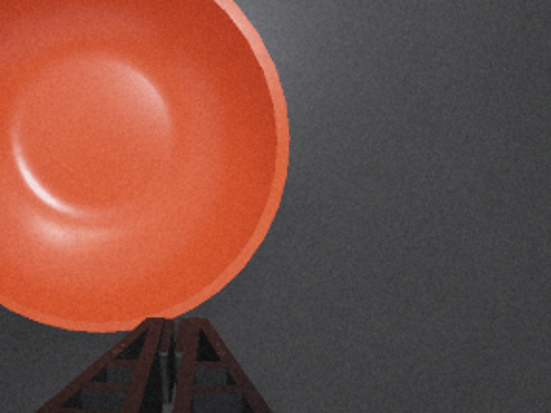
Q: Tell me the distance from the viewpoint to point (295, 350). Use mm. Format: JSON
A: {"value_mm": 187}
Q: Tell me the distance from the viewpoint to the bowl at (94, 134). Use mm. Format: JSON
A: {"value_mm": 154}
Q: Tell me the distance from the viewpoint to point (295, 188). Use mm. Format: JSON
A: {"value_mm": 170}
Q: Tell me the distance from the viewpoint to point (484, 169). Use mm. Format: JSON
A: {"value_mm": 176}
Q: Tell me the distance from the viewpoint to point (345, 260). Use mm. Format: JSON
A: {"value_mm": 179}
